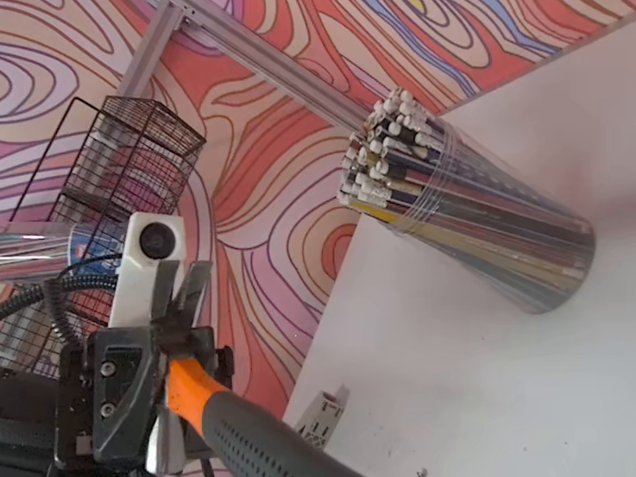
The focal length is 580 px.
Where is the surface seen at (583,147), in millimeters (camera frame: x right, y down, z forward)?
(232, -72, 500)

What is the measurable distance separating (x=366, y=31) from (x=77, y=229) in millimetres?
420

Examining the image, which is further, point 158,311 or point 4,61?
point 4,61

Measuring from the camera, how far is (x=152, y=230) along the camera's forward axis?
1.225 ft

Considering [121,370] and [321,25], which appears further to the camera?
[321,25]

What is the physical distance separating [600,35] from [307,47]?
16.07 inches

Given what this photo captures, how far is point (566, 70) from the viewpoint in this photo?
575 mm

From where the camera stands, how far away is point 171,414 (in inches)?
12.60

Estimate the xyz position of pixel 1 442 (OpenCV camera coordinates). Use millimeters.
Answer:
(-199, 122, 369)

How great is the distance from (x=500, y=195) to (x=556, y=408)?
0.147m

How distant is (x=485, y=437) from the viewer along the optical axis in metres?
0.447

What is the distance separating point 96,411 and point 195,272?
10.7 cm

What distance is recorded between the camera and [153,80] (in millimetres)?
821

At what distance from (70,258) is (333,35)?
0.431 meters

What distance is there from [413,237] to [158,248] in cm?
17.7

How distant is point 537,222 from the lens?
0.418 metres

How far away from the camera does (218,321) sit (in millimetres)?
842

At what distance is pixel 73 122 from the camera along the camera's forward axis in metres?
0.769

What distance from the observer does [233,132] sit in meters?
0.870

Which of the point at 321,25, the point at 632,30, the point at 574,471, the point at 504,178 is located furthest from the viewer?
the point at 321,25

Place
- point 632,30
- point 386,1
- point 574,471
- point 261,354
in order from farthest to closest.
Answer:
point 261,354
point 386,1
point 632,30
point 574,471

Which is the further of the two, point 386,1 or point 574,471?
point 386,1

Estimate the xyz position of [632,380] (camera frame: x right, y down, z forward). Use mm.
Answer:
(200, 85, 353)
